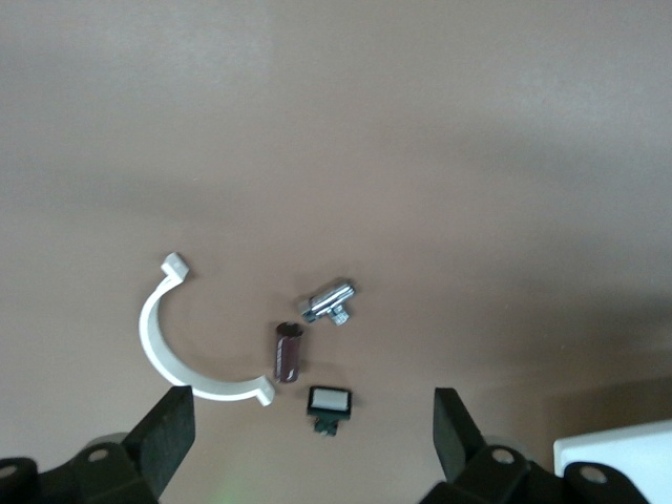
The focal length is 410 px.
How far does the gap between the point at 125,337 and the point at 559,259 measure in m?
0.479

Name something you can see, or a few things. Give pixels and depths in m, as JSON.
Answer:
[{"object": "white C-clamp", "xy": [154, 342], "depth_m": 0.450}]

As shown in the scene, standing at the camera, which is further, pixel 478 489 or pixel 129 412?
pixel 129 412

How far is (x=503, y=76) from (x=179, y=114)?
0.290 metres

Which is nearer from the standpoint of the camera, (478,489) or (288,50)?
(478,489)

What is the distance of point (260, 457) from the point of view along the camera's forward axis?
1.728 ft

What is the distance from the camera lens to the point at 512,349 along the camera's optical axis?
451 mm

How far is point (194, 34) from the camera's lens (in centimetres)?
34.4

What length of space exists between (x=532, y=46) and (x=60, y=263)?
504 millimetres

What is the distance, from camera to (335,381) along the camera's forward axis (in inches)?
18.74

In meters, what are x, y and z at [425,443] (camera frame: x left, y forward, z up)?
(-0.108, 0.508, -0.235)

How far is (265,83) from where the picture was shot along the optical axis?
357mm

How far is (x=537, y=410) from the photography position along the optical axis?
48.1 cm

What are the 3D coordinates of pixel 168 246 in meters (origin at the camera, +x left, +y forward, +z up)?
(0.176, 0.419, 0.011)

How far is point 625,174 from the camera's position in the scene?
0.375 m

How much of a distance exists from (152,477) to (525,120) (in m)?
0.377

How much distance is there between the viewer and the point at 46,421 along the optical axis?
517 mm

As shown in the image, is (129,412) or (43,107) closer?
(43,107)
